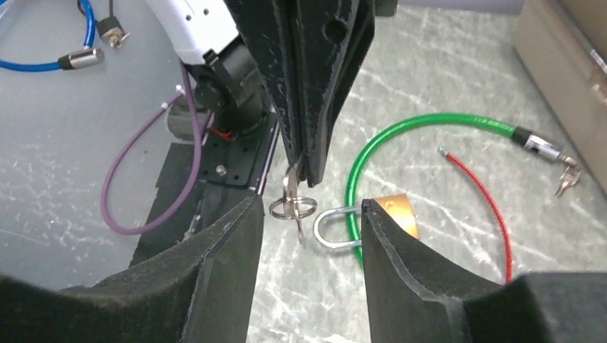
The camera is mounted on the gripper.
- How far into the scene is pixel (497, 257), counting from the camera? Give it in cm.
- 44.2 centimetres
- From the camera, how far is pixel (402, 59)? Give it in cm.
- 58.1 centimetres
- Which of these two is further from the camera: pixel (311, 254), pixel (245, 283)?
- Pixel (311, 254)
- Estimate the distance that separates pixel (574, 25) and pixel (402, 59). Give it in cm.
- 21.9 centimetres
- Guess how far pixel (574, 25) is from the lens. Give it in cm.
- 43.8 centimetres
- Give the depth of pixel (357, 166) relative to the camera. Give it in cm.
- 49.6 centimetres
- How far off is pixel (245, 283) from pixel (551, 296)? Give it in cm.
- 9.7 centimetres
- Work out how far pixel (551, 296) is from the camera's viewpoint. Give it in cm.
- 3.2 centimetres
